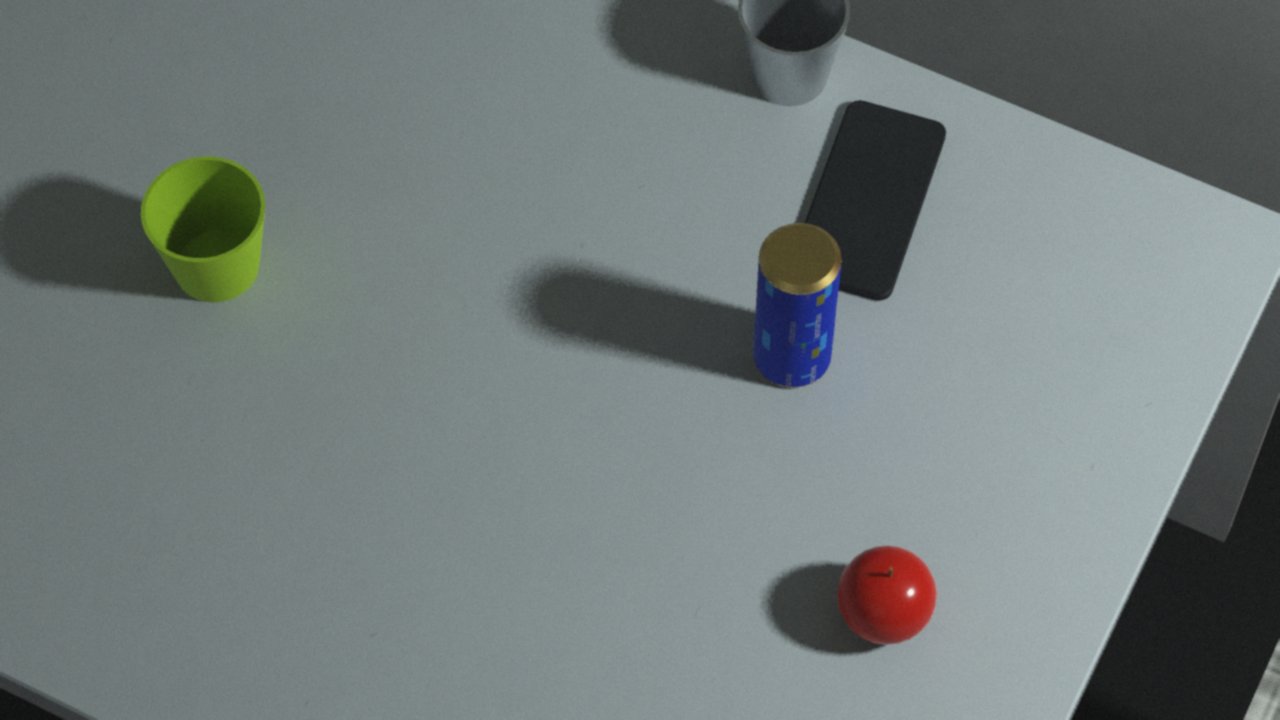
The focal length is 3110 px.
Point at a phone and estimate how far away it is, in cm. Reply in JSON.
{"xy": [875, 192], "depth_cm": 216.3}
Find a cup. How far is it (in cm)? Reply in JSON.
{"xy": [792, 45], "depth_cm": 222.8}
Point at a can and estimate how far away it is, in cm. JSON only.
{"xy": [796, 304], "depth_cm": 199.5}
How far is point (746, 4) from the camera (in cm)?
216.5
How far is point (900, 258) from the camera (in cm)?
213.8
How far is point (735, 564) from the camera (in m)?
2.035
